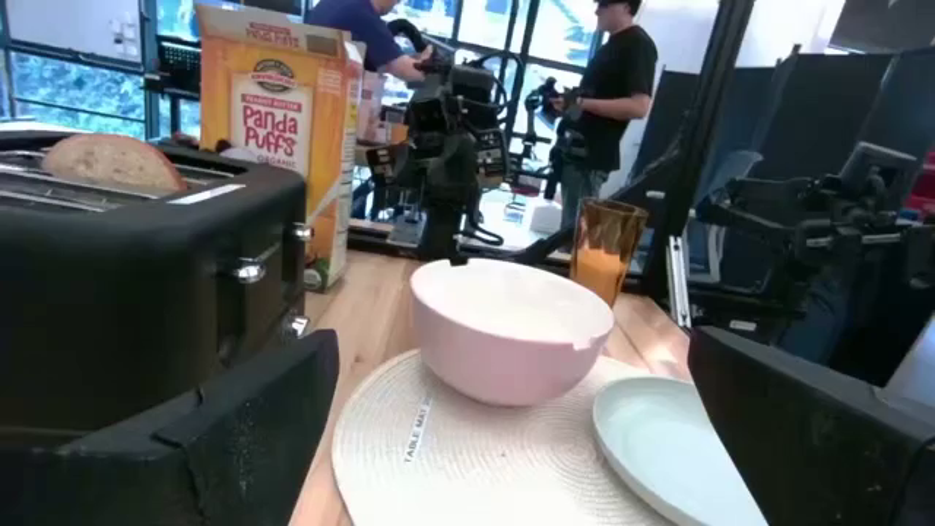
Which way should the camera turn, right or left, for the cereal box seen at (281, 65) to leave the frame before whatever is at the centre of the current view does? right
To set a cup down as far from the cereal box seen at (281, 65) as possible, which side of the image should it go on, right or left? right
